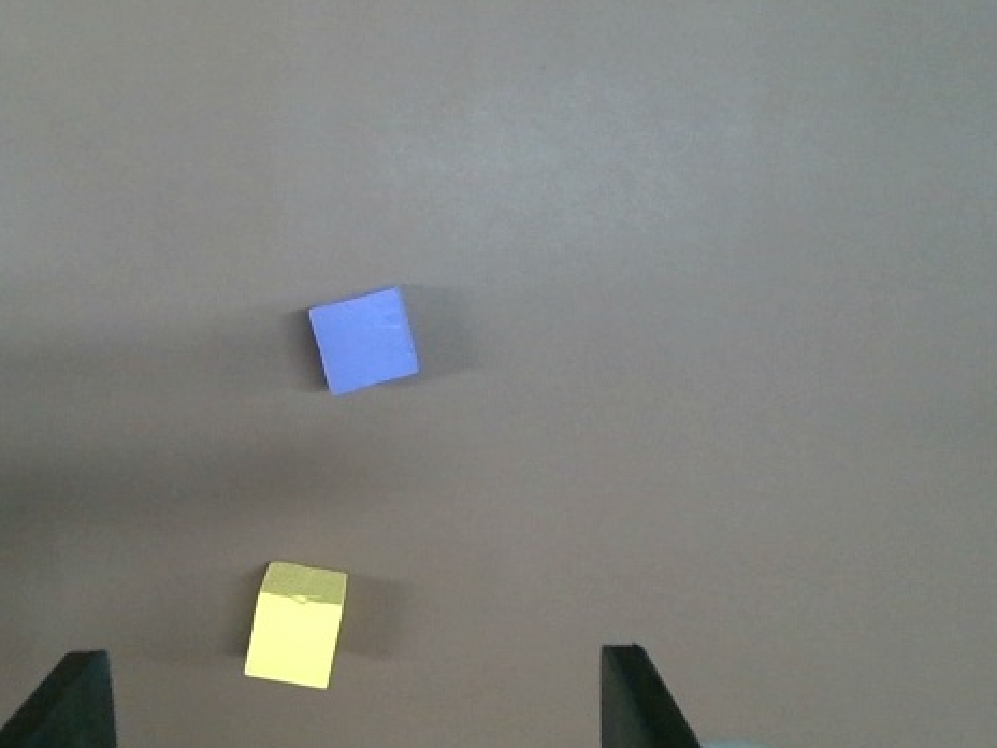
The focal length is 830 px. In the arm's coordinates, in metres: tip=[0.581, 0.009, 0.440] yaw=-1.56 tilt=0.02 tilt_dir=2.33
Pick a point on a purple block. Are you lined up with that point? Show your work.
Purple block: pixel (362, 334)
Spot straight below the gripper: (398, 374)
Offset right in the image ≈ -0.023 m
Offset up in the image ≈ 0.027 m
Image right, in the arm's axes = (cos(yaw), sin(yaw)) = (cos(-1.56), sin(-1.56)) = (0.011, -1.000)
Image up, in the arm's axes = (-sin(yaw), cos(yaw)) = (1.000, 0.011)
Move = offset right × image right + offset up × image up = -0.023 × (0.011, -1.000) + 0.027 × (1.000, 0.011) = (0.027, 0.023) m
New position = tip + move = (0.581, 0.009) + (0.027, 0.023) = (0.608, 0.032) m
Length of the move = √(0.027² + 0.023²) = 0.035 m
Lined up (within 0.02 m)? 0.035 ≥ 0.02, so no
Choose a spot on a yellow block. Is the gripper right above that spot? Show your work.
Yellow block: pixel (301, 600)
Spot straight below the gripper: (398, 374)
Offset right in the image ≈ -0.069 m
Offset up in the image ≈ -0.155 m
Image right, in the arm's axes = (cos(yaw), sin(yaw)) = (cos(-1.56), sin(-1.56)) = (0.011, -1.000)
Image up, in the arm's axes = (-sin(yaw), cos(yaw)) = (1.000, 0.011)
Move = offset right × image right + offset up × image up = -0.069 × (0.011, -1.000) + (-0.155) × (1.000, 0.011) = (-0.156, 0.067) m
New position = tip + move = (0.581, 0.009) + (-0.156, 0.067) = (0.425, 0.076) m
Length of the move = √((-0.156)² + 0.067²) = 0.170 m
Lined up (within 0.02 m)? 0.170 ≥ 0.02, so no
